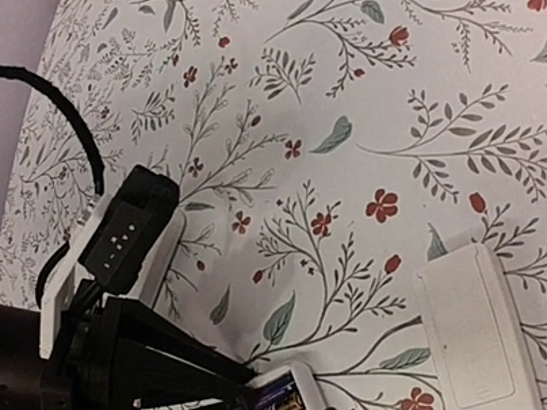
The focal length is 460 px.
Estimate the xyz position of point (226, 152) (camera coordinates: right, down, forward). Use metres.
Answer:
(-0.030, -0.034, 0.299)

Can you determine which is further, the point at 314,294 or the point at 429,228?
the point at 314,294

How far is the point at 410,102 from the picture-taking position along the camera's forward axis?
0.22 metres

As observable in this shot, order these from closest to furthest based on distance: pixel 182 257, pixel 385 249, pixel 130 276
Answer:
pixel 130 276 → pixel 385 249 → pixel 182 257

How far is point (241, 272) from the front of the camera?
0.886 feet

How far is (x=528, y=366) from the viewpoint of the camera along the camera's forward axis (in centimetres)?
14.8

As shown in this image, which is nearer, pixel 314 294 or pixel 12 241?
pixel 314 294

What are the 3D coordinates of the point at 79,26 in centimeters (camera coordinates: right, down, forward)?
(-25.5, -23.2, 53.7)

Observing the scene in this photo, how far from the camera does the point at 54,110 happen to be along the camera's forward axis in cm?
51.9

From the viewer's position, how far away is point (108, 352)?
190mm

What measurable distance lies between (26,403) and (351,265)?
17.4cm

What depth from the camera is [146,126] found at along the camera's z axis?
0.37 meters

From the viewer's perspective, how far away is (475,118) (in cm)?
19.8

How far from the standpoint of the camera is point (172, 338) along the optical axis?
22.9cm

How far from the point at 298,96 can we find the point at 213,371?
164 millimetres

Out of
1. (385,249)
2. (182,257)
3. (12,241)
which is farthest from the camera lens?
(12,241)

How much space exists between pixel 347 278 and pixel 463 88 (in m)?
0.11

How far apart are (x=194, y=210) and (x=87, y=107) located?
232 mm

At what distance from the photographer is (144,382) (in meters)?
0.20

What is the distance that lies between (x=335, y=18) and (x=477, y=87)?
0.10m

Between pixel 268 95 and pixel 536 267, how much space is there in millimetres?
188

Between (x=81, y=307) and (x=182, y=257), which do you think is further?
(x=182, y=257)

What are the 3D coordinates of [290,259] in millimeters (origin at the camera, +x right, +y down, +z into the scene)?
(9, 29, 250)
